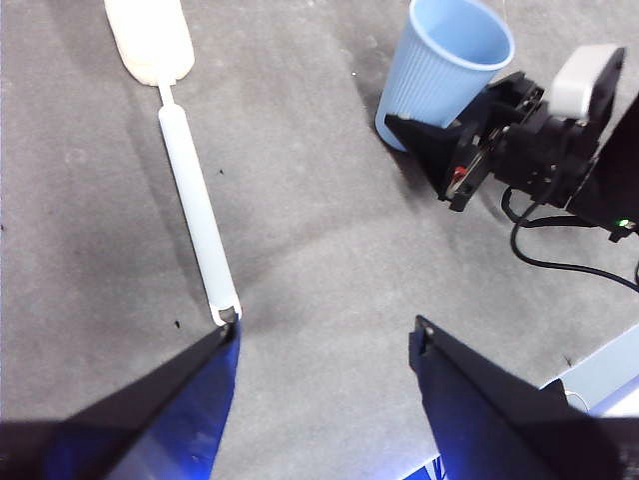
**Question:** Quick one: fingertip distance to the cup brush seen at <191, 191>?
A. 8.8 inches B. 15.9 inches
**Answer:** A

